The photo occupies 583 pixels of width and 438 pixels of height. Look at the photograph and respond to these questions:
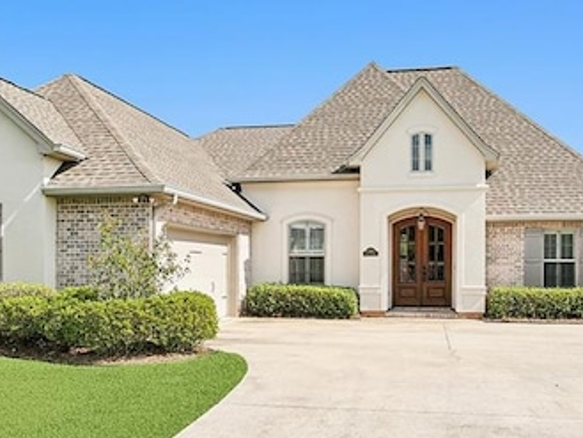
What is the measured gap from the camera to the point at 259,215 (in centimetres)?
1927

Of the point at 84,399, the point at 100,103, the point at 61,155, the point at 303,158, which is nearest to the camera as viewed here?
the point at 84,399

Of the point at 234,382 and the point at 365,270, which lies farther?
the point at 365,270

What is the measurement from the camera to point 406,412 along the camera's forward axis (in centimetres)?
727

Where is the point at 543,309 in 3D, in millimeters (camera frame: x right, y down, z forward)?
(6977, 2516, 17375)

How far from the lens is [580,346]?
484 inches

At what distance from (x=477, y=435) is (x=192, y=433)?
2949 mm

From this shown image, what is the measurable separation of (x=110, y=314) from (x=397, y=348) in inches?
209

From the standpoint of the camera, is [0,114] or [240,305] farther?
[240,305]

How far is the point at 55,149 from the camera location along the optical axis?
13.3m

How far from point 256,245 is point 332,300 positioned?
3.38 metres

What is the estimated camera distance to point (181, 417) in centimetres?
699

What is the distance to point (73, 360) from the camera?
1035cm

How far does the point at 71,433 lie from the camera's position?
21.0ft

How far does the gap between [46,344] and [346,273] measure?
33.3ft

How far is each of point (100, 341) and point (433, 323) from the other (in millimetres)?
9352

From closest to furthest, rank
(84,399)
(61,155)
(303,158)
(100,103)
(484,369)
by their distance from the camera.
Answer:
(84,399) → (484,369) → (61,155) → (100,103) → (303,158)

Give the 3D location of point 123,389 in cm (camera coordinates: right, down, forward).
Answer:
(-224, 226, 827)

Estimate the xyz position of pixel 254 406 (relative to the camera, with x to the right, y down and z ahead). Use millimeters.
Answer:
(-447, 2257, 7470)

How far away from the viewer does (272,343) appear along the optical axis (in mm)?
12575

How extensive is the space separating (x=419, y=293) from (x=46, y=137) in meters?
11.8

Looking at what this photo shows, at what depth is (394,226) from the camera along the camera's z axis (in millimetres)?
19531

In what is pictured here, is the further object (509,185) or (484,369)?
(509,185)
